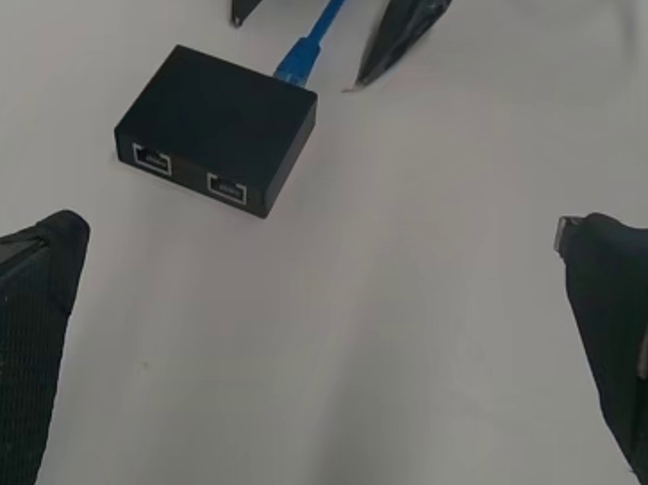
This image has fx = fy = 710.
what depth is the spot at pixel (x=154, y=291) at
A. 131 mm
B. 211 mm
C. 81 mm
B
I'm trying to figure out if the spot at pixel (x=604, y=378) or the spot at pixel (x=338, y=118) is closer to the camera. Which?
A. the spot at pixel (x=338, y=118)
B. the spot at pixel (x=604, y=378)
B
From the viewpoint of this shot, is the spot at pixel (x=415, y=411) under 500 mm away?
A. Yes
B. No
A
